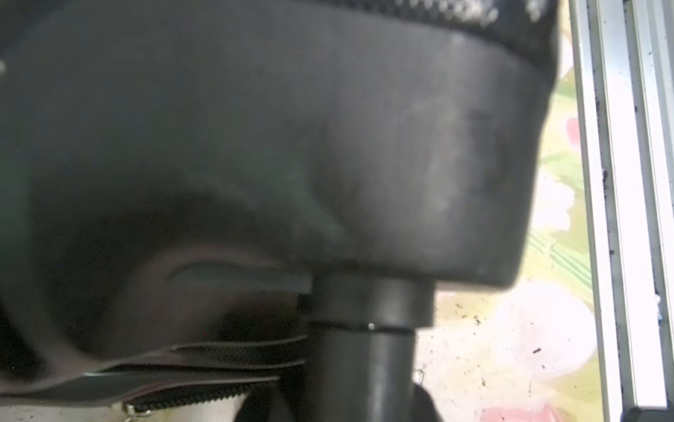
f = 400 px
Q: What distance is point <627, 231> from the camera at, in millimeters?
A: It's roughly 285 millimeters from the lens.
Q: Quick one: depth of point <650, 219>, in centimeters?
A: 28.8 centimeters from the camera.
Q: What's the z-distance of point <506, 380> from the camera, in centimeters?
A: Looks like 25.2 centimeters.
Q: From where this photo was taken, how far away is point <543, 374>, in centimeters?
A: That's 25.5 centimeters.
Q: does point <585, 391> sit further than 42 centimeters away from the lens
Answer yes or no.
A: no
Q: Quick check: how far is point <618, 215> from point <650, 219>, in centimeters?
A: About 2.5 centimeters.
